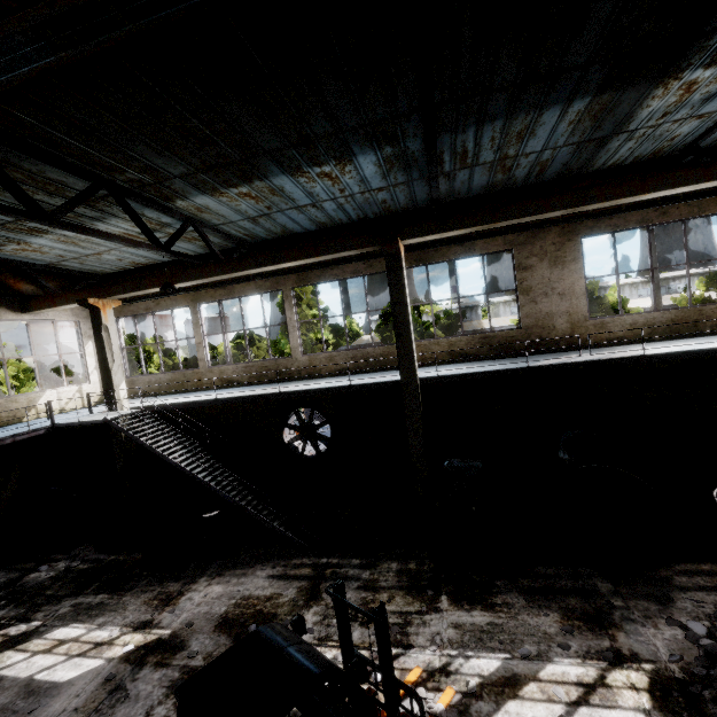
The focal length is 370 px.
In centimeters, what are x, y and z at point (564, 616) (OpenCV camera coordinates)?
(371, 461, 663)

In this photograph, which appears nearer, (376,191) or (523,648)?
(523,648)

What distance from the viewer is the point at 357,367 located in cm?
1346

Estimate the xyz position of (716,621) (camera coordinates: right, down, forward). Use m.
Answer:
(5.94, 4.34, 6.12)

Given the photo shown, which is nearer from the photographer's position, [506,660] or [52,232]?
[506,660]

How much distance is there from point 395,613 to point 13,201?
12397 millimetres

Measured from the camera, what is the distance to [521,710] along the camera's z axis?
204 inches

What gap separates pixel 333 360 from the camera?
13651mm

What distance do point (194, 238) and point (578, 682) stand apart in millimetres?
14471

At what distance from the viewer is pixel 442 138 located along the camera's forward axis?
8.16 m

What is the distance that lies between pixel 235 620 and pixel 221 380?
8975 millimetres

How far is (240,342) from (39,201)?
6907cm

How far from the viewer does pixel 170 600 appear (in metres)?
8.55

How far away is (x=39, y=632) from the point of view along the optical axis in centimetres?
808

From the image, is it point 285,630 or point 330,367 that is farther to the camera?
point 330,367

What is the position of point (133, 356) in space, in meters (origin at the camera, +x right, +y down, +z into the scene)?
(-29.10, -0.43, 47.58)

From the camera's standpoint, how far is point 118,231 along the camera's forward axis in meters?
11.1

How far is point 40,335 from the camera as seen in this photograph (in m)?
62.4

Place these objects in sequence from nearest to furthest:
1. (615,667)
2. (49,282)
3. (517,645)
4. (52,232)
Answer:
(615,667) → (517,645) → (52,232) → (49,282)

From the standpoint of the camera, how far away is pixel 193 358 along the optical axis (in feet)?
195

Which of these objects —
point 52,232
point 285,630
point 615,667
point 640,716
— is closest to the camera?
point 285,630

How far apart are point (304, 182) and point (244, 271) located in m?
3.08

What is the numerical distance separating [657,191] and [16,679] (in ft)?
54.0
